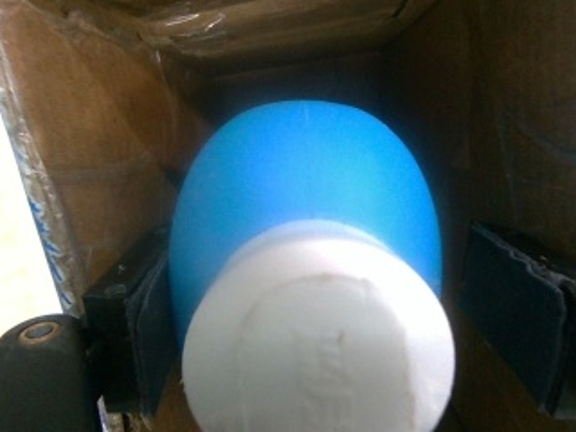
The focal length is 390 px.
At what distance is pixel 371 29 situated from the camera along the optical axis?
6.29 inches

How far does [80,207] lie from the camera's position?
0.076 metres

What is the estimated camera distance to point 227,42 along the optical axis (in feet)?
0.484

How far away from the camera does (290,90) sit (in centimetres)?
21.8

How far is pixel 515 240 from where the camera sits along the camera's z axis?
8.0 centimetres

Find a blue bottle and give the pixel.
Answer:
(306, 189)

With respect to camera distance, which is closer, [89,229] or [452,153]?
[89,229]

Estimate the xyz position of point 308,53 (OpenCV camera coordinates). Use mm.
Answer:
(10, -80, 192)

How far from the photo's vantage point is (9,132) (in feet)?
0.211

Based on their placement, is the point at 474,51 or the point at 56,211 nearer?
the point at 56,211

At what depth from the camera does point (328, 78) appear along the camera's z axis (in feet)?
0.708

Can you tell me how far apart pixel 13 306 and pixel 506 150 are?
0.305 m

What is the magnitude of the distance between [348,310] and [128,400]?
4.3 cm

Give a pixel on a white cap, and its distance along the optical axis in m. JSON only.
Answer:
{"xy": [319, 342], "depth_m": 0.053}

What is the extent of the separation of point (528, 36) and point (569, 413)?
77 mm

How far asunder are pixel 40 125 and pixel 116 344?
40mm

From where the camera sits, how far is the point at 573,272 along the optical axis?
2.61 inches

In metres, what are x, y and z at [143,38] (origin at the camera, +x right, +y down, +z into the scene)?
(-0.043, -0.053, 0.117)

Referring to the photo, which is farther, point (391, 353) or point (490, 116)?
point (490, 116)
